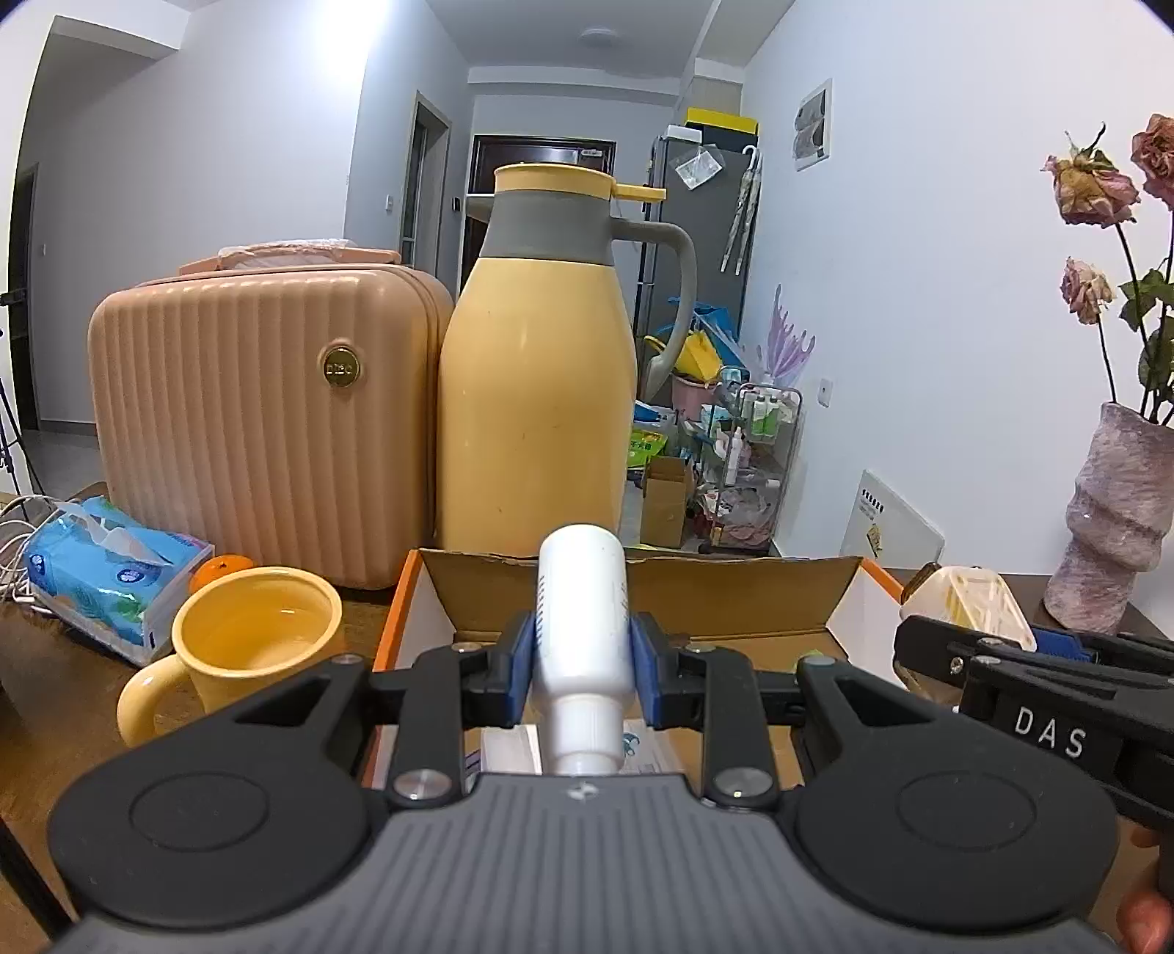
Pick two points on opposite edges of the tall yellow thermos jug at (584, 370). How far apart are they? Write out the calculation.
Real size ≈ 15.1 cm
Endpoints: (443, 345), (661, 384)
Size in pixels = sqrt((661 - 443)^2 + (384 - 345)^2) = 221 px
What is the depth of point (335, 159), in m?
2.059
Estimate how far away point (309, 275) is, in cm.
30.5
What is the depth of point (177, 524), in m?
0.356
